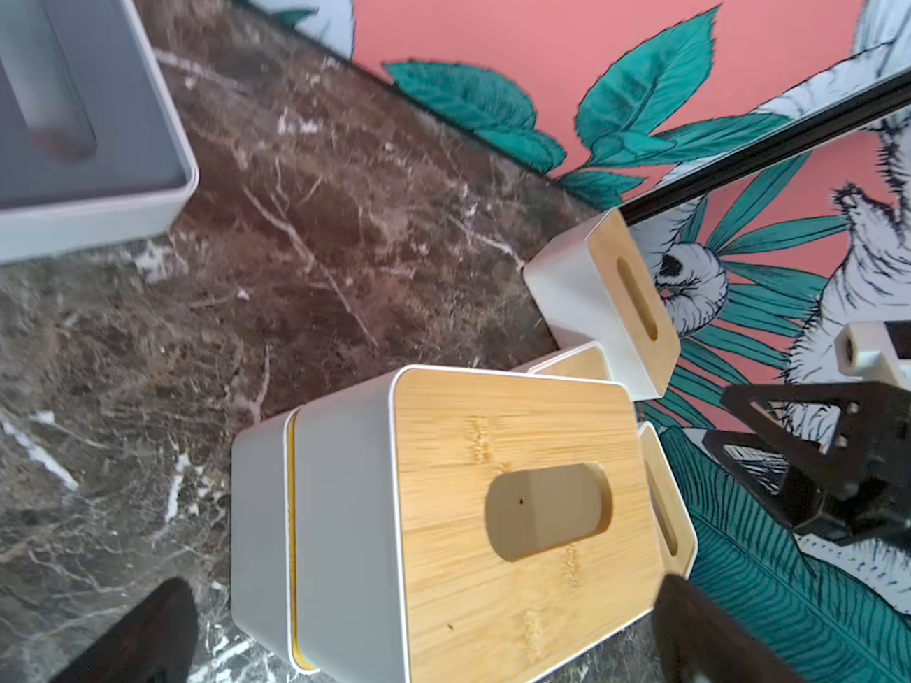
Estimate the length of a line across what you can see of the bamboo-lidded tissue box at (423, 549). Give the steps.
Real size ≈ 22.2 cm
Edges: (295, 592), (647, 476)
Size in the image = sqrt((647 - 295)^2 + (592 - 476)^2) = 371 px
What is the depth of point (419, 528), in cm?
18.4
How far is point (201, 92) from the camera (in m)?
0.375
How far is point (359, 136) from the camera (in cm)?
47.7
